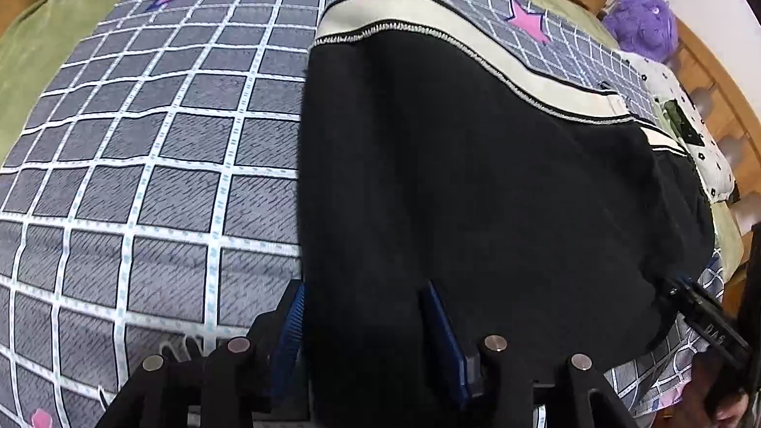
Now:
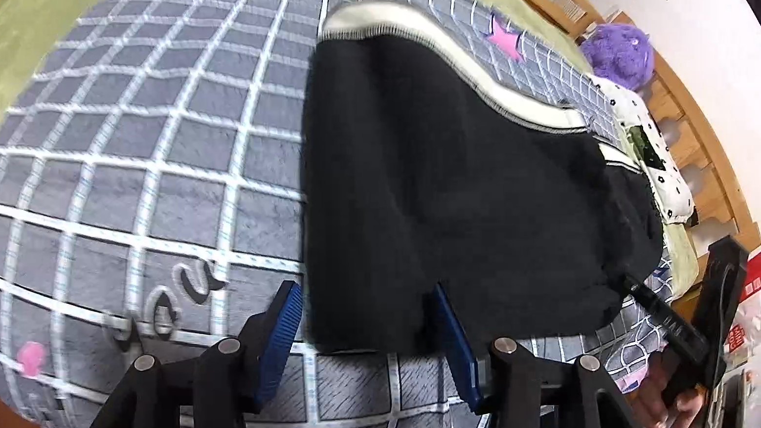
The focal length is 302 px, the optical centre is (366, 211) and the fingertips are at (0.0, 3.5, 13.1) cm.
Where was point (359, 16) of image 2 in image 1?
[356, 13]
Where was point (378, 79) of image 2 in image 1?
[382, 83]
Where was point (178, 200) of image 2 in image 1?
[156, 269]
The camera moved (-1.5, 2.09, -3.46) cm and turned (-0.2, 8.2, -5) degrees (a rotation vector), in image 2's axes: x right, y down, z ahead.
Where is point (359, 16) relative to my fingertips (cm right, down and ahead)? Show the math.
In image 1: (356, 13)
Lens distortion: large, but it mostly cancels out here
Corrected for the turn = (356, 13) rotated by (0.2, -8.2, 5) degrees = (330, 7)
Shift in x = 330 - 359 = -29 px
Pixels from centre = 330 - 366 = -36 px
Depth = (focal length × move right - pixels from centre × move ahead) / shift = (302 × (-1.5) - (-36) × (-3.46)) / (-29) = (-453 - 124.56) / (-29) = -577.56 / (-29) = 19.9 cm
Right of the camera ≈ -0.6 cm
Down from the camera ≈ -15.1 cm
From the fingertips = (right, down, depth) - fingertips = (-0.6, -15.1, 19.9) - (0.0, 3.5, 13.1) = (-0.6, -18.6, 6.8) cm
Would closing now pinch that exact spot? no
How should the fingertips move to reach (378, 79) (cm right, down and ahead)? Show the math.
In image 1: (382, 83)
Lens distortion: small
Corrected for the turn = (382, 83) rotated by (0.2, -8.2, 5) degrees = (350, 82)
Shift in x = 350 - 378 = -28 px
Pixels from centre = 350 - 366 = -16 px
Depth = (focal length × move right - pixels from centre × move ahead) / shift = (302 × (-1.5) - (-16) × (-3.46)) / (-28) = (-453 - 55.36) / (-28) = -508.36 / (-28) = 18.2 cm
Right of the camera ≈ 0.7 cm
Down from the camera ≈ -8.5 cm
From the fingertips = (right, down, depth) - fingertips = (0.7, -8.5, 18.2) - (0.0, 3.5, 13.1) = (0.7, -12.0, 5.1) cm
Would closing now pinch that exact spot? no
